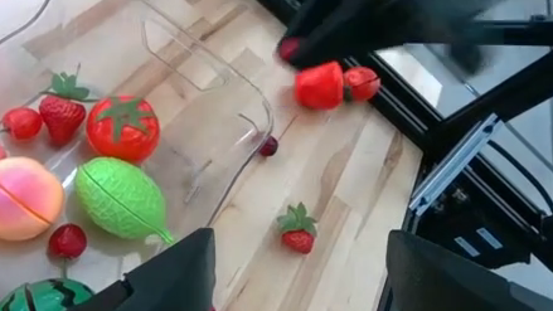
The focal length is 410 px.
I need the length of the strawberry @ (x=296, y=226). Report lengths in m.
0.044

